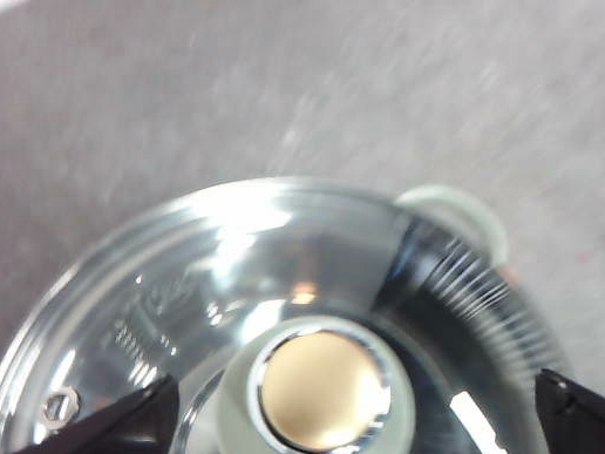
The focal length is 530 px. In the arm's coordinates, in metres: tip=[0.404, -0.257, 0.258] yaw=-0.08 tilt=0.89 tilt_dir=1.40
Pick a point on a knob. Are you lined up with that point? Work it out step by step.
Knob: at (323, 411)
Spot straight below the gripper: (345, 431)
Error right in the picture ≈ -0.007 m
Error up in the picture ≈ 0.006 m
Picture right, in the arm's axes = (cos(yaw), sin(yaw)) = (cos(-0.08), sin(-0.08)) = (0.997, -0.080)
Picture up, in the arm's axes = (-sin(yaw), cos(yaw)) = (0.080, 0.997)
Move = error right × picture right + error up × picture up = -0.007 × (0.997, -0.080) + 0.006 × (0.080, 0.997) = (-0.006, 0.007) m
New position = tip + move = (0.404, -0.257) + (-0.006, 0.007) = (0.398, -0.250) m
Length of the move = √((-0.006)² + 0.007²) = 0.009 m
Lined up (within 0.02 m)? 0.009 < 0.02, so yes
